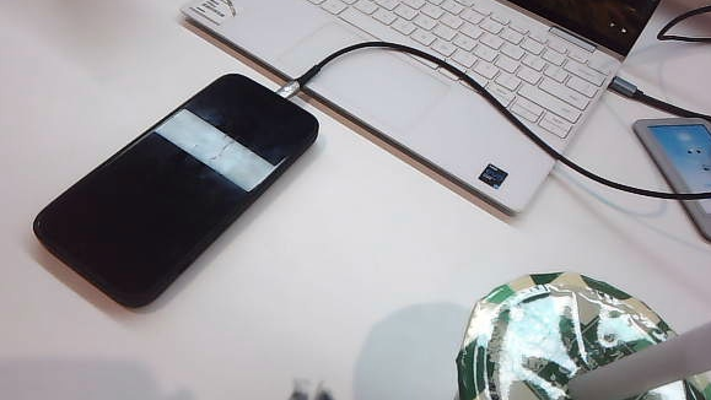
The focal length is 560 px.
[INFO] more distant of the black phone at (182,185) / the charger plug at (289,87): The charger plug.
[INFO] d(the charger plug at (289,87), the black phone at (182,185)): 10.6 cm.
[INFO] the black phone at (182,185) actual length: 16.4 cm.
